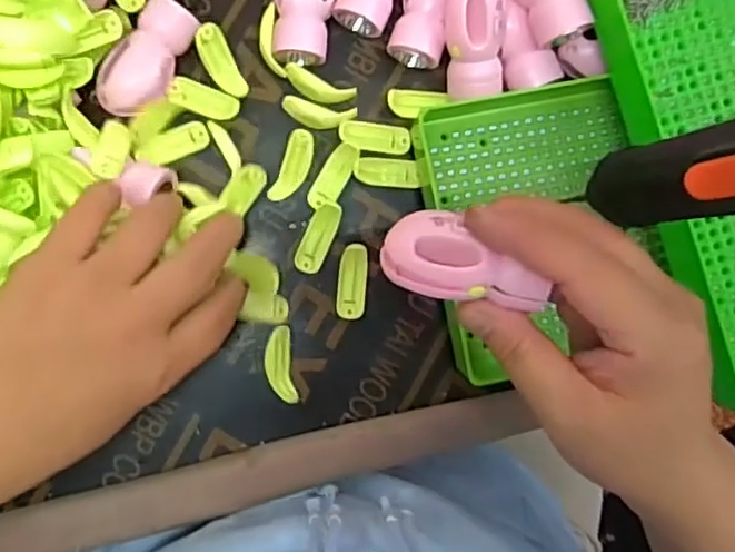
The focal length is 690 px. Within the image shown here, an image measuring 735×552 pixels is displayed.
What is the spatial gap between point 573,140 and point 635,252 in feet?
0.458

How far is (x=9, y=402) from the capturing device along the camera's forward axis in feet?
0.925

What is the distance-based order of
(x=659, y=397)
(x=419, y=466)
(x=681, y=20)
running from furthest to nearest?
(x=419, y=466), (x=681, y=20), (x=659, y=397)

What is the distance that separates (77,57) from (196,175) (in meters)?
0.090

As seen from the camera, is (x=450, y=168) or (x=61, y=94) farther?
(x=450, y=168)

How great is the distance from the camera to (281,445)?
0.384 meters

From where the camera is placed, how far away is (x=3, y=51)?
12.26 inches

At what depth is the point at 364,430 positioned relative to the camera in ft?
1.274

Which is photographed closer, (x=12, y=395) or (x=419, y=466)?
(x=12, y=395)

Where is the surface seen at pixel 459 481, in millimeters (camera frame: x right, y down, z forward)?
(57, 128, 442)

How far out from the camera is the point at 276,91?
0.384 metres

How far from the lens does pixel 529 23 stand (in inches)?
14.56

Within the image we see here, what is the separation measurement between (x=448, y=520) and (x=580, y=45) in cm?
27.2

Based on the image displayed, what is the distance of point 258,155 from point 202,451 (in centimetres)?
17.1

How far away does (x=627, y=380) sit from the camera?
26.8 centimetres

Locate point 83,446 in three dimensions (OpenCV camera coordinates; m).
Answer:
(-0.123, 0.074, 0.293)

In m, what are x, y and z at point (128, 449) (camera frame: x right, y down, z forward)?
(-0.134, 0.097, 0.381)

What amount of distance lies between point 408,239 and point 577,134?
17.5 centimetres

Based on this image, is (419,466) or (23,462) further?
(419,466)

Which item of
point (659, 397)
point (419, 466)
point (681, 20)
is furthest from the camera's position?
point (419, 466)

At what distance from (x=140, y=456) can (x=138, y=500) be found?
0.023 meters

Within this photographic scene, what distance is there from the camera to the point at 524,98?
386 mm

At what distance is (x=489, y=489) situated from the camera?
0.453 m
